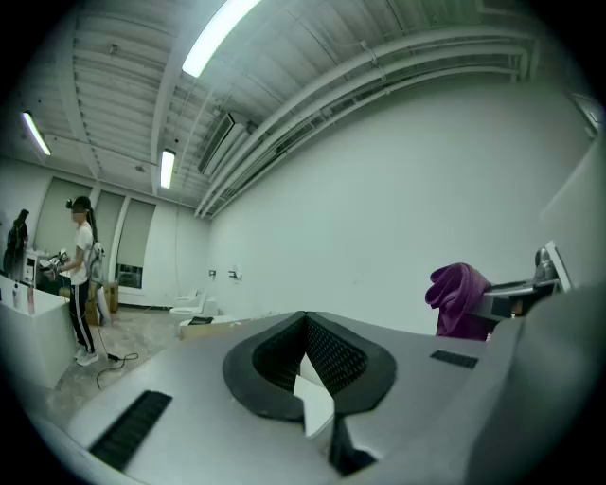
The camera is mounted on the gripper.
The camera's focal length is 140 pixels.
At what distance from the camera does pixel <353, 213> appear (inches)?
Along the camera's viewing axis, pixel <353, 213> is 39.4 in out.
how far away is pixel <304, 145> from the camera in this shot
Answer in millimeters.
Relative to the camera, pixel <304, 145> sits at a depth of 1556 mm.
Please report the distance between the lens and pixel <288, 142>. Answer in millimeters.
Pixel <288, 142> appears at a camera distance of 1609 mm.
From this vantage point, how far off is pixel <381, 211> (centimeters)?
Pixel <381, 211> is at a depth of 86.9 cm.
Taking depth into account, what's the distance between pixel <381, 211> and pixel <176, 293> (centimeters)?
Measured in 3D, the distance from pixel <381, 211> to pixel <176, 293> is 427.8 cm.
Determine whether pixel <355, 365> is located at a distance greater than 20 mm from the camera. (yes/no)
Yes.
